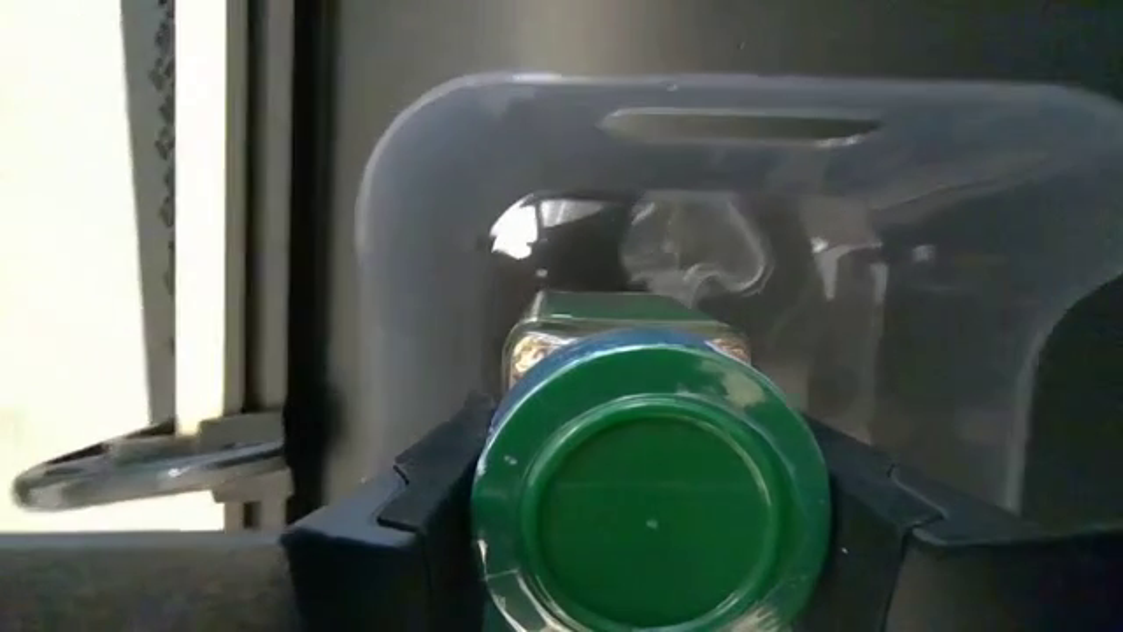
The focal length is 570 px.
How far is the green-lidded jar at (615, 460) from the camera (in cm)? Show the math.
Physical size ≈ 4.1 cm
Endpoints: (478, 460), (823, 460)
Apparent size = 823 − 478 = 345 px
Distance = focal length × physical size ÷ apparent size = 570 × 4.1 ÷ 345 = 6.8 cm
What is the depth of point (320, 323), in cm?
18.2
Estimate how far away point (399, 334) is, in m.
0.18
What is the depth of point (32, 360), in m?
0.19
